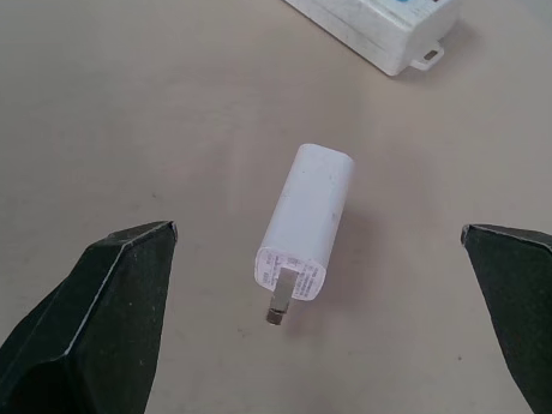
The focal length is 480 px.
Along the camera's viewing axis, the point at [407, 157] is 9 inches out.
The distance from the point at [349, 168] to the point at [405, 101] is 4 inches.
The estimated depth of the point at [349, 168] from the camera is 7 inches.
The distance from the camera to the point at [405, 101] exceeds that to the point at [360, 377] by 3 inches.
